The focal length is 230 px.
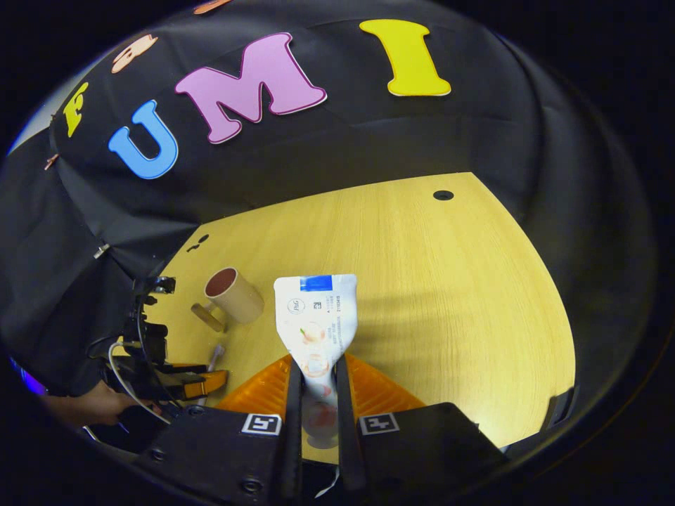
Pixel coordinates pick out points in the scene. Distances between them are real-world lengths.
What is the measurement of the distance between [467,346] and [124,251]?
1.328 m

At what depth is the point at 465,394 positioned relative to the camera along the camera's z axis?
0.189 m

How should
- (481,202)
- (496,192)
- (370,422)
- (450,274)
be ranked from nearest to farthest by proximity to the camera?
(370,422) < (450,274) < (481,202) < (496,192)

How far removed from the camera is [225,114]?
0.460m

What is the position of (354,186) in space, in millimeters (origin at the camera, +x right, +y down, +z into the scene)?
(57, -234, 676)

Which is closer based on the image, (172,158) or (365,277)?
(365,277)

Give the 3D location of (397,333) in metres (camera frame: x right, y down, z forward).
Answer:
(0.087, 0.127, 0.293)

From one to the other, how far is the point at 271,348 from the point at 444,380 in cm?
27.0

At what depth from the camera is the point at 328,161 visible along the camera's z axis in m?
0.607

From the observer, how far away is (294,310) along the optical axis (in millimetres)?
119

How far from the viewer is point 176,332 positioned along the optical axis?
1.374 feet

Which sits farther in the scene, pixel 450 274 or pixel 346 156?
pixel 346 156

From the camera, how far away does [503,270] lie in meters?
0.303

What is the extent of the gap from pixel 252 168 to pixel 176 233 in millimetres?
537

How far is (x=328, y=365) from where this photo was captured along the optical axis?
0.370 feet

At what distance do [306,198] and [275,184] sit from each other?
4.70 inches

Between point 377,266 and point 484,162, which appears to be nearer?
point 377,266

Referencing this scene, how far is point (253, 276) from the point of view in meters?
0.499

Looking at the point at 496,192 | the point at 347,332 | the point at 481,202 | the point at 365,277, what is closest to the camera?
the point at 347,332

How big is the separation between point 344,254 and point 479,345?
321mm

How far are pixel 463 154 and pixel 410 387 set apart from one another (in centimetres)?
64.8

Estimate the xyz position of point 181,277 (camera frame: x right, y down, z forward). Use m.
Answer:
(-0.520, 0.090, 0.622)

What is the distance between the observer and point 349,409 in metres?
0.076
